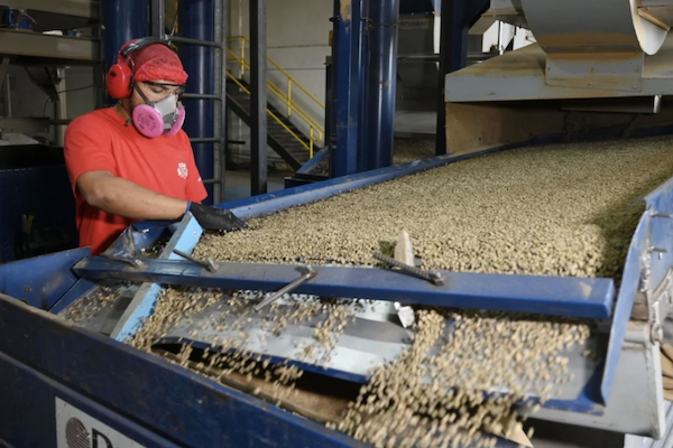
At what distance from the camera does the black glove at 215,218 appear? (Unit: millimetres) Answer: 2597 millimetres.
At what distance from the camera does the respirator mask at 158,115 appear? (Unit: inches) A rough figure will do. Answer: 113 inches.
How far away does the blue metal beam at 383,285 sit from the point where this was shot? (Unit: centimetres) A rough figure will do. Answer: 200 centimetres.
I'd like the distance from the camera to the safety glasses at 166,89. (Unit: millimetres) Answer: 2894 millimetres.
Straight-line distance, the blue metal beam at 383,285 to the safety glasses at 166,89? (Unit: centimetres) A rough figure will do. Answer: 123 centimetres.
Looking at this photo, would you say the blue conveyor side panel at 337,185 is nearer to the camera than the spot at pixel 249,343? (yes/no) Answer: No.
